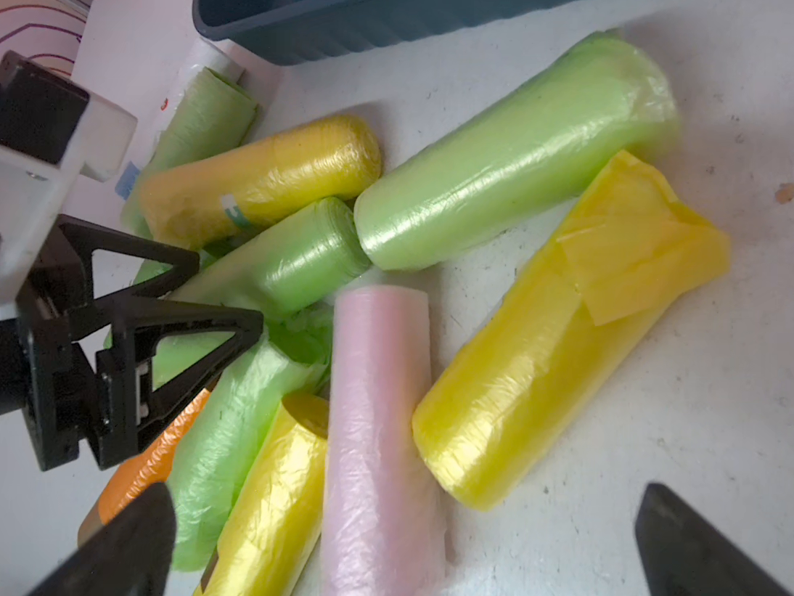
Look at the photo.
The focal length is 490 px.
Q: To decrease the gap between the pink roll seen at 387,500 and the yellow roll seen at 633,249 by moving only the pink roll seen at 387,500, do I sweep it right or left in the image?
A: right
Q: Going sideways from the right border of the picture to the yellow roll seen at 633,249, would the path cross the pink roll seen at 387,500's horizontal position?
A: no
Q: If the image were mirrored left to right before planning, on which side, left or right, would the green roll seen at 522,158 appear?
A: left
